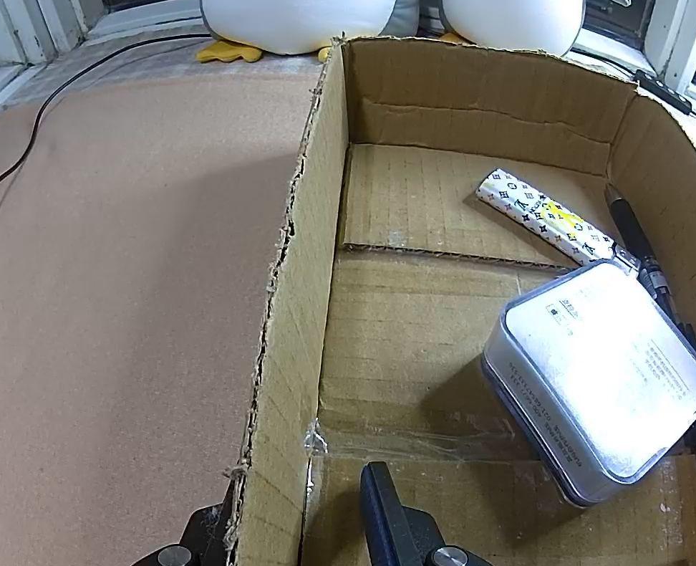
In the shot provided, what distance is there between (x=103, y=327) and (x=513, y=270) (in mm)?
174

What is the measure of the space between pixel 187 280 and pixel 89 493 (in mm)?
96

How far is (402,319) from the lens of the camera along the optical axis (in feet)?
0.53

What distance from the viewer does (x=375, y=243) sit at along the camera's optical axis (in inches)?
7.19

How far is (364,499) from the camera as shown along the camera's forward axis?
106 millimetres

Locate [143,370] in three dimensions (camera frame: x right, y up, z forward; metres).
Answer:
(-0.078, -0.032, 0.153)

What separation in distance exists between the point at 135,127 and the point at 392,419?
253 mm

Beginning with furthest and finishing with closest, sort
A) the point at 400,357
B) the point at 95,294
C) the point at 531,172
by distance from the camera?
the point at 531,172 → the point at 95,294 → the point at 400,357

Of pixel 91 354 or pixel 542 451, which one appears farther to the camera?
pixel 91 354

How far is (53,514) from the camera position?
0.12m

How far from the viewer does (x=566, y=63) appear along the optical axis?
185mm

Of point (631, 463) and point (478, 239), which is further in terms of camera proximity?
point (478, 239)

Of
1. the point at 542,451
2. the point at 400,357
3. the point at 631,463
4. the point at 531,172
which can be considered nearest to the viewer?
the point at 631,463

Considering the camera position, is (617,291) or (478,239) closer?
(617,291)

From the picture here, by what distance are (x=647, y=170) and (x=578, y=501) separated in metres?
0.17

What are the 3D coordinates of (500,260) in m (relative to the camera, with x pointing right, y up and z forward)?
(0.064, 0.011, 0.180)

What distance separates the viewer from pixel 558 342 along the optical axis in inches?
4.97

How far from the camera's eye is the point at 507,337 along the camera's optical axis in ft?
0.42

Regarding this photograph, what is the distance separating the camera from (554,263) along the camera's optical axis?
7.02 inches

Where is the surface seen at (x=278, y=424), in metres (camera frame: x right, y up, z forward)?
(-0.015, -0.031, 0.092)

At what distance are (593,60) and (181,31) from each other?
42.4cm

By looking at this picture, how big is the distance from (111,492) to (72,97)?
0.35 meters

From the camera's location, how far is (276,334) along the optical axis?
0.306 feet
